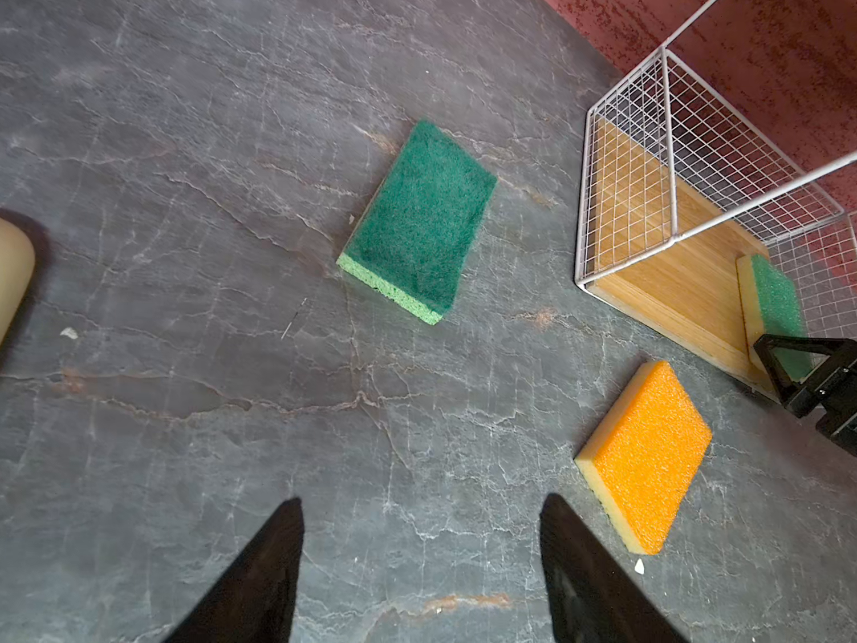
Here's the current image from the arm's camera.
Q: Held up as a printed transparency and seen from its printed side, which side of the orange sponge @ (640, 459) would the dark green sponge @ (409, 245) be on, right or left? Format: JSON
A: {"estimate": "left"}
Q: To crop the orange sponge @ (640, 459) out of the photo while keeping the dark green sponge @ (409, 245), which edge should you trim from: top or bottom? Format: JSON
A: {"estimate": "bottom"}
Q: If I tell someone standing where the camera is to look left of the orange sponge @ (640, 459) to find the dark green sponge @ (409, 245), is that correct advice? Format: JSON
A: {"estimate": "yes"}
Q: Discarding the one that sits higher in the picture, which of the dark green sponge @ (409, 245) or the orange sponge @ (640, 459) is kept? Format: JSON
A: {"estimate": "the orange sponge"}
